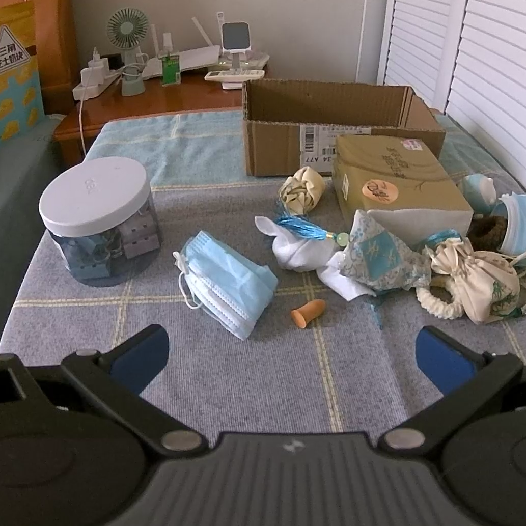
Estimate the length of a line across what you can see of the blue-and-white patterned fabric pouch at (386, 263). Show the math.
Physical span ≈ 4.5 cm
Edge pixels: (372, 290), (399, 238)
Apparent span = √((399 - 372)² + (290 - 238)²) = 59 px
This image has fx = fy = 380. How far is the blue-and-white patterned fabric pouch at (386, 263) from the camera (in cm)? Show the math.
Depth = focal length × physical span / apparent span = 380 × 4.5 / 59 = 29.0 cm
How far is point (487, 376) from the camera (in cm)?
7.7
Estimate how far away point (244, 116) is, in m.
0.374
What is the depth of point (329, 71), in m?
1.069
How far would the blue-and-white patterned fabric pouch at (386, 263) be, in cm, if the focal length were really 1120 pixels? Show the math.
Depth = focal length × physical span / apparent span = 1120 × 4.5 / 59 = 85.4 cm
